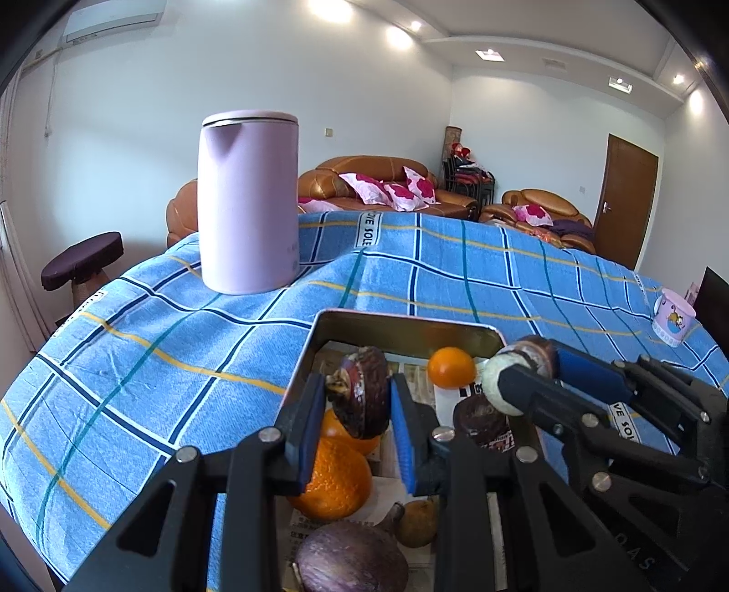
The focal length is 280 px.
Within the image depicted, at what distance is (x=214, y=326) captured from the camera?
0.836 ft

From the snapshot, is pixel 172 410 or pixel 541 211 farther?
pixel 541 211

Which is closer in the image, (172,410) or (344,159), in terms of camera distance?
(172,410)

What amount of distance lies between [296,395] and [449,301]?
238 millimetres

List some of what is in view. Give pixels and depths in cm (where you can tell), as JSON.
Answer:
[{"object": "small tangerine", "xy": [450, 367], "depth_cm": 19.7}, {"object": "open metal tin", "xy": [400, 326], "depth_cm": 22.1}, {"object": "whole dark mangosteen", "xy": [362, 394], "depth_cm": 10.8}, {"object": "lilac electric kettle", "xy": [248, 203], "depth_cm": 26.7}, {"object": "small brownish fruit", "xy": [416, 524], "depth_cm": 10.5}, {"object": "purple onion-like bulb", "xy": [353, 558]}]

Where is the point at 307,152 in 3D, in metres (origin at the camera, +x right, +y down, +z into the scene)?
(-0.450, -1.477, 2.255)

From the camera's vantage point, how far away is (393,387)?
10.8 cm

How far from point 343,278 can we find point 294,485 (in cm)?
28.6

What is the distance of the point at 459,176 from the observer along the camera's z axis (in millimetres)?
3384

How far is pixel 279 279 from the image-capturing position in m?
0.331

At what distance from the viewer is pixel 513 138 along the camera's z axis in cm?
305.4

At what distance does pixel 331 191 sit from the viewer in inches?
86.15

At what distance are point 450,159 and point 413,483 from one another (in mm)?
4281

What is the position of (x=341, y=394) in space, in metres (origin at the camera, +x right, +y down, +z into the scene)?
(-0.006, 0.034, 0.109)

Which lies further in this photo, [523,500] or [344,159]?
[344,159]

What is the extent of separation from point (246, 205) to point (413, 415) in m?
0.271

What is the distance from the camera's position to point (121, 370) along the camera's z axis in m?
0.174

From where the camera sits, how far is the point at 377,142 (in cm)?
278.2
